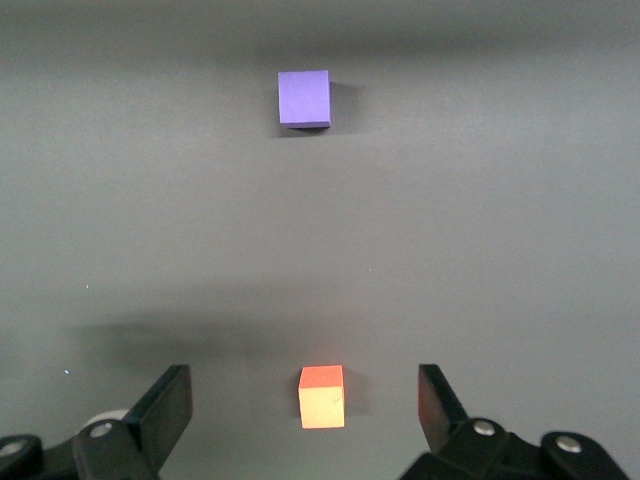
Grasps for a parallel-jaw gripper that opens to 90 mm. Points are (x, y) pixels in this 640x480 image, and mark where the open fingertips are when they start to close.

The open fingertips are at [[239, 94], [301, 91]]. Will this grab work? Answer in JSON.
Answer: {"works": false, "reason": "finger_hits_object"}

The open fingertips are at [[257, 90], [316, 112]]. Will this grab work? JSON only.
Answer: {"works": false, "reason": "finger_hits_object"}

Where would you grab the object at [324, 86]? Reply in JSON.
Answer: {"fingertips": [[274, 102], [337, 101]]}

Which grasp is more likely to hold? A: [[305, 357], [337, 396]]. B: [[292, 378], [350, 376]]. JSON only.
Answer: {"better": "B", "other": "finger_hits_object"}

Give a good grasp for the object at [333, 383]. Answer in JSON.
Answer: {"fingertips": [[295, 395], [350, 392]]}

